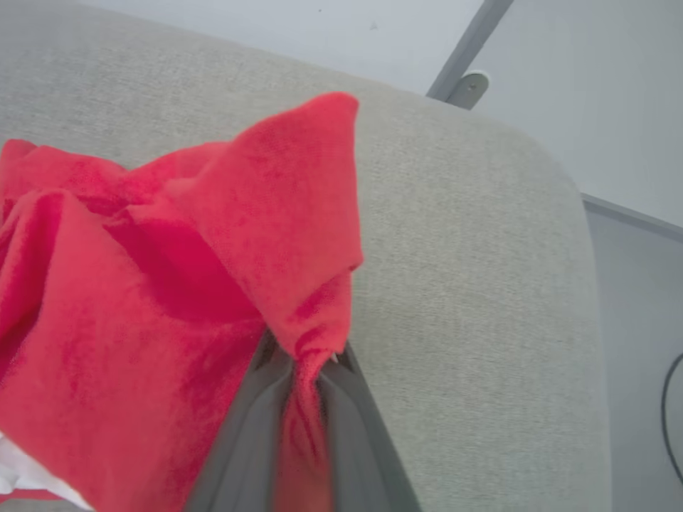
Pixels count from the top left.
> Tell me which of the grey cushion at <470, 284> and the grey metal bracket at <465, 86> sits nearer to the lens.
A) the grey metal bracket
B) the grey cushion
B
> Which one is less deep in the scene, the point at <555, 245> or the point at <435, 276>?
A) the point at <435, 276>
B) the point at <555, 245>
A
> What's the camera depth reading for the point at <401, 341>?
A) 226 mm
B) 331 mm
A
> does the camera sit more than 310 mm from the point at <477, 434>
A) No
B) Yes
A
